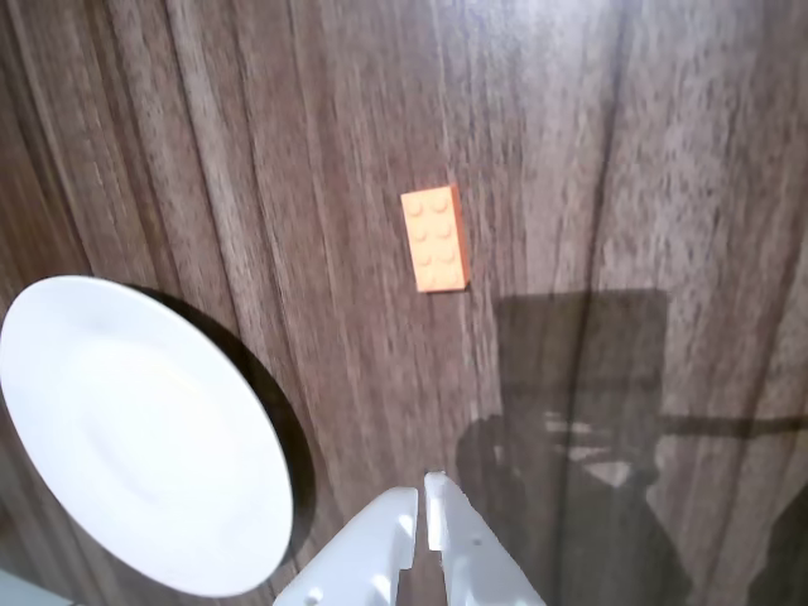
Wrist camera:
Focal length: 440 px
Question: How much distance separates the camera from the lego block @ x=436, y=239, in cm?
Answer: 15.1 centimetres

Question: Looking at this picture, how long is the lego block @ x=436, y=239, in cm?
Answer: 3.5 centimetres

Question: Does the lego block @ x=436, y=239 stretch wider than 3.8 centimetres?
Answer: no

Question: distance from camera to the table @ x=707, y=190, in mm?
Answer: 127 millimetres

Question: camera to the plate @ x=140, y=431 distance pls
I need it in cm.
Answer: 25.8 centimetres

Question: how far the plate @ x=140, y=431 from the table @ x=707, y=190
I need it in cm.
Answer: 28.4 centimetres

